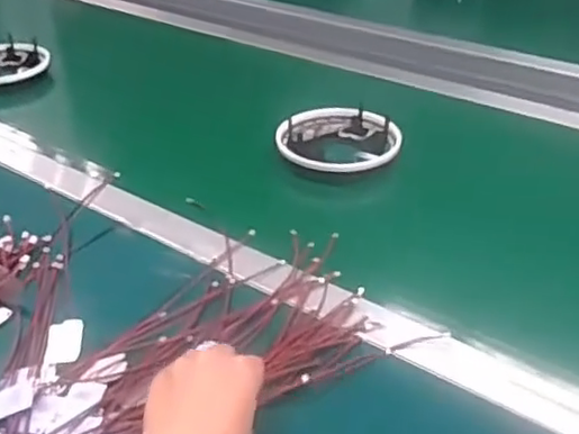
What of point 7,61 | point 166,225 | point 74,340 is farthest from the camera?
point 7,61

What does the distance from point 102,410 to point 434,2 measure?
1.199 meters

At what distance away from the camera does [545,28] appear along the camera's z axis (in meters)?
1.468

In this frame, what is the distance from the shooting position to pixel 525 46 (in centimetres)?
148.6

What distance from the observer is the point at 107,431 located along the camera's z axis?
0.462 m

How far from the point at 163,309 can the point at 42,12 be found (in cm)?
126.6

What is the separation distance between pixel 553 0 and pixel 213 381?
1277 millimetres

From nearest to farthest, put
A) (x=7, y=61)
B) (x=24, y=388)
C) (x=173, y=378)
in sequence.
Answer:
(x=173, y=378)
(x=24, y=388)
(x=7, y=61)

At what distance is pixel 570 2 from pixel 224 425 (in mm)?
1301

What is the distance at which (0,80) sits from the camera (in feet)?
3.192

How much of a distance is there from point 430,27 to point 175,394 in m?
1.221

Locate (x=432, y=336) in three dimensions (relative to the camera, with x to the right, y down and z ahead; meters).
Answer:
(0.108, 0.090, 0.542)

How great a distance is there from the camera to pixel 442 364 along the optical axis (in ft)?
1.726

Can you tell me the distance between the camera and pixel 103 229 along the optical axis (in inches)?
26.21

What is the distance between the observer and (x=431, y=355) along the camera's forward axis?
0.532m

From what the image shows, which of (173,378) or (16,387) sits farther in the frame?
(16,387)

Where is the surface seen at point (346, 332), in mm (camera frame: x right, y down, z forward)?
(44, 88, 546)

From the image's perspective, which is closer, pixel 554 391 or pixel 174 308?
pixel 554 391

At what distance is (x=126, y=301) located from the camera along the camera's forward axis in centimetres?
58.6

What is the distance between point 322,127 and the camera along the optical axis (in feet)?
2.668

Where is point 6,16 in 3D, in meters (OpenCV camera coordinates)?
(-0.643, -0.455, 1.604)

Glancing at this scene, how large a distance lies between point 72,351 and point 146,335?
0.057 m

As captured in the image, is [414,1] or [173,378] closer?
[173,378]
